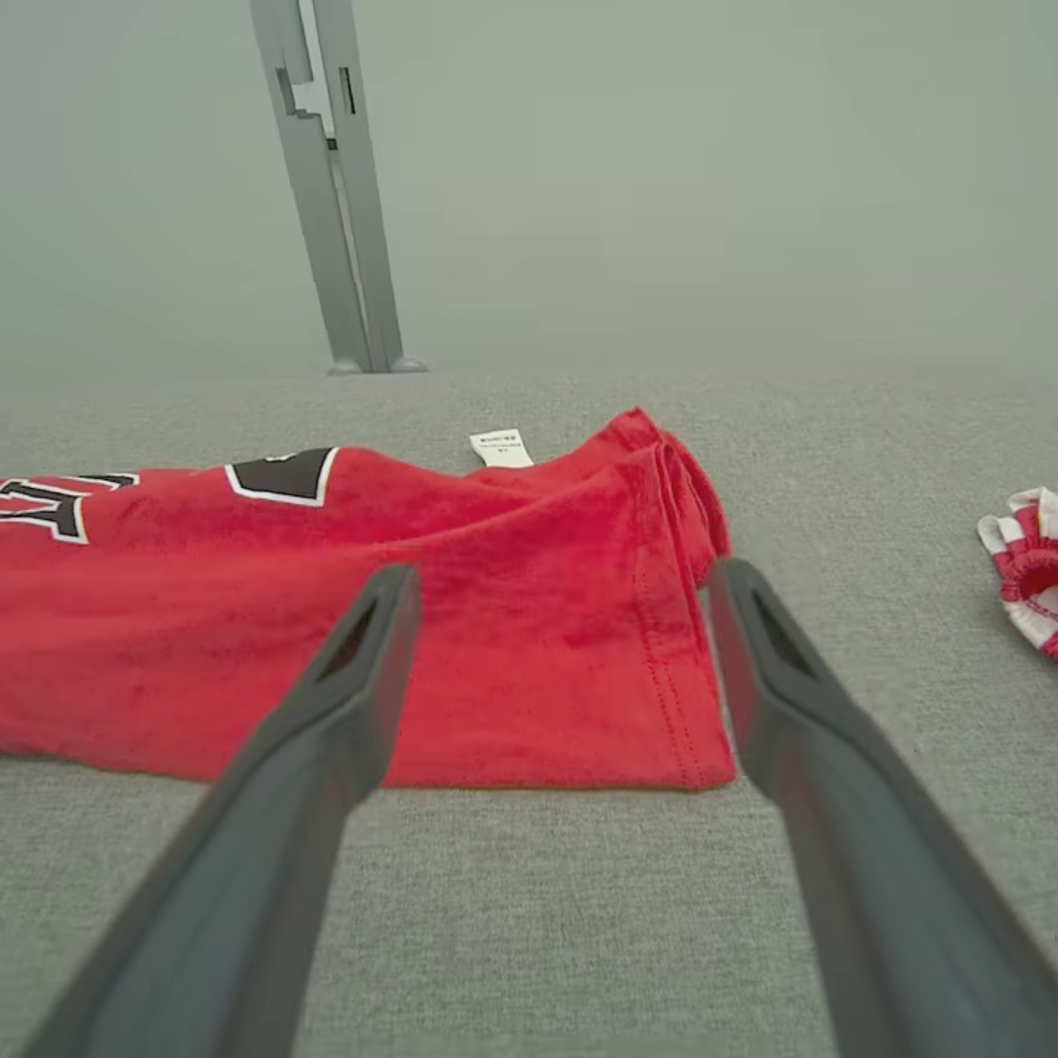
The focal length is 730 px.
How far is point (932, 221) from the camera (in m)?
0.668
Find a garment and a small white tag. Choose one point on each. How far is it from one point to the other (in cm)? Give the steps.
Garment: pixel (71, 614), depth ≈ 23.9 cm
Small white tag: pixel (501, 445), depth ≈ 37.1 cm
Offset across the image ≈ 15.4 cm
Depth offset = 37.1 − 23.9 = 13.2 cm
Distance = √(offset across the image² + depth offset²) = √(15.4² + 13.2²) = 20.3 cm
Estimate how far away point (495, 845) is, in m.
0.212
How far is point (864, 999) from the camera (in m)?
0.059
